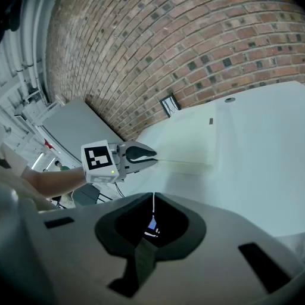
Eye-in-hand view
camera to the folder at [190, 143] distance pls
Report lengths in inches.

Roughly 9.4 in.

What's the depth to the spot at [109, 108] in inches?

Roughly 32.7 in.

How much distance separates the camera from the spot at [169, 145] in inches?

Roughly 11.6 in.

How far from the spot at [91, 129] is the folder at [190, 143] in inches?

Roughly 39.0 in.

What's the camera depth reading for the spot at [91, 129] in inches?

Roughly 33.1 in.

